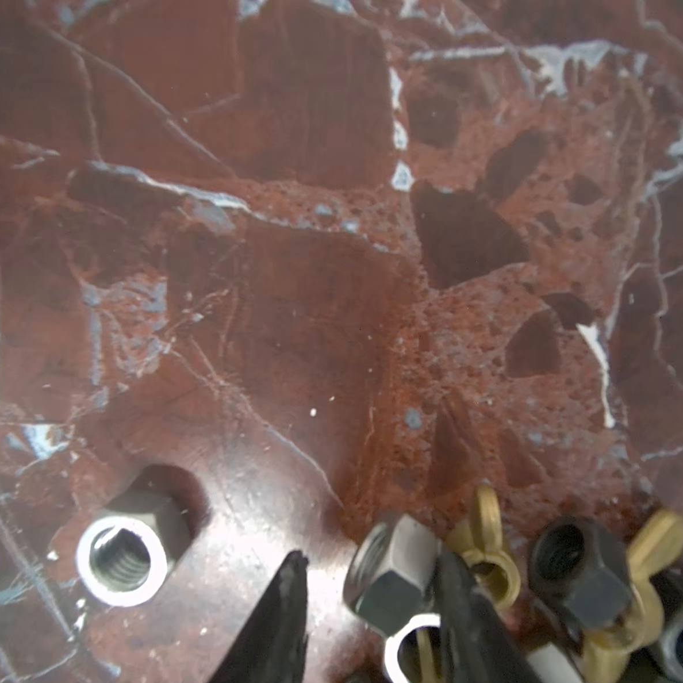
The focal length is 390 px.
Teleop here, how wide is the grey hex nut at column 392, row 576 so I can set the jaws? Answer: 2.2 cm
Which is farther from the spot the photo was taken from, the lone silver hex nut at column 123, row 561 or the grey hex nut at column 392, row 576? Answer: the lone silver hex nut
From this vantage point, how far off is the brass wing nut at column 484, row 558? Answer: 9.7 cm
